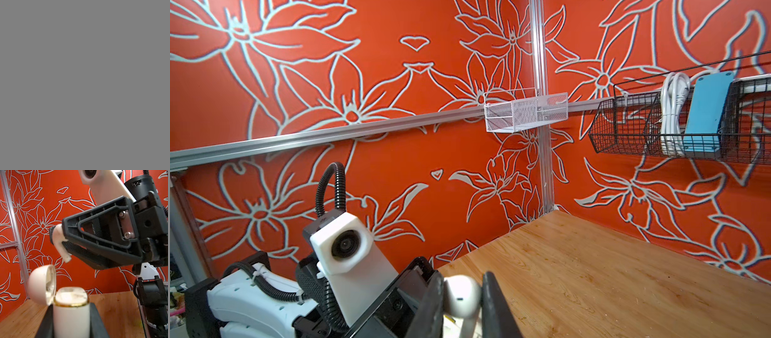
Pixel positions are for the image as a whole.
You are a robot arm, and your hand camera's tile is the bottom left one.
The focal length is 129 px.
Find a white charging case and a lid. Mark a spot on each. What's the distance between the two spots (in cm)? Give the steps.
White charging case: at (71, 325), depth ≈ 6.7 cm
Lid: at (42, 283), depth ≈ 8.0 cm
Offset across the image ≈ 2.4 cm
Depth offset = 8.0 - 6.7 = 1.3 cm
Distance = sqrt(offset across the image^2 + depth offset^2) = sqrt(2.4^2 + 1.3^2) = 2.7 cm
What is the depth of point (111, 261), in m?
0.147
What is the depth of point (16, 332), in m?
0.584
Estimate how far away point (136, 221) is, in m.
0.135
